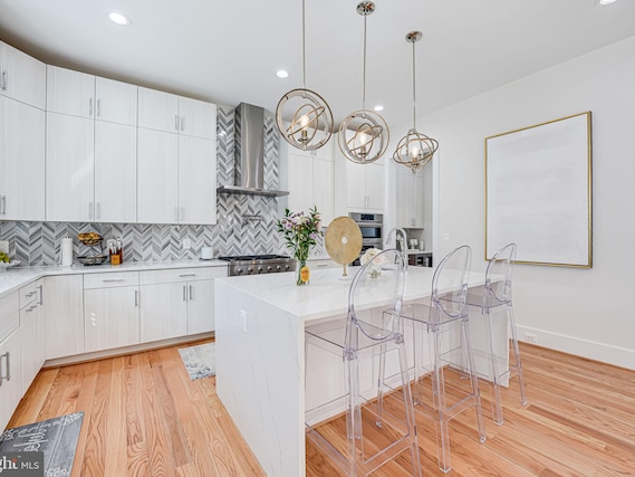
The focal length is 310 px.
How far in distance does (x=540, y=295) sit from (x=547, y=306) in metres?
0.12

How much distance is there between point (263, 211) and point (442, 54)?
9.50 feet

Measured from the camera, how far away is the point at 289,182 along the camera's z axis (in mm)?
4318

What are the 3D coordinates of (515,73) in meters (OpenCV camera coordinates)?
(2.09, -1.75, 3.21)

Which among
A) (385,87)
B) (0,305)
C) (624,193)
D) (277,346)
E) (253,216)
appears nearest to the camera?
(277,346)

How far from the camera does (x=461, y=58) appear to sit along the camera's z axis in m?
2.94

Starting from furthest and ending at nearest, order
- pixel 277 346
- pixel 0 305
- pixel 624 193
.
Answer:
pixel 624 193 > pixel 0 305 > pixel 277 346

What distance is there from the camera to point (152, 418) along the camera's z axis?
204 centimetres

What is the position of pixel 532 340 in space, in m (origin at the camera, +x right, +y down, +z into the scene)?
(2.33, 1.10, 3.27)

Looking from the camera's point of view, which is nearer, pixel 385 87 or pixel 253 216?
pixel 385 87

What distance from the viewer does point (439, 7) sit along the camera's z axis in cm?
225

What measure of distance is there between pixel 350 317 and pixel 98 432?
1.74 metres

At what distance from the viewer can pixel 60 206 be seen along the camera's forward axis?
298 centimetres

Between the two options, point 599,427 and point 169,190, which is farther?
point 169,190

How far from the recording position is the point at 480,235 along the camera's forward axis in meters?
3.71

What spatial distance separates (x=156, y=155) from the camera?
3446 millimetres

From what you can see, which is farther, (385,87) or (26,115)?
(385,87)

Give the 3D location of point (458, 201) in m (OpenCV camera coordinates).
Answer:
(1.84, -0.48, 3.97)

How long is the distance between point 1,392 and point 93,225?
207 cm

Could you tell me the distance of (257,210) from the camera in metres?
4.46

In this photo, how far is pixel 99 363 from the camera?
116 inches

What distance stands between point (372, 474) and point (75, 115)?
3834 millimetres

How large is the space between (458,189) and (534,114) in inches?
43.8
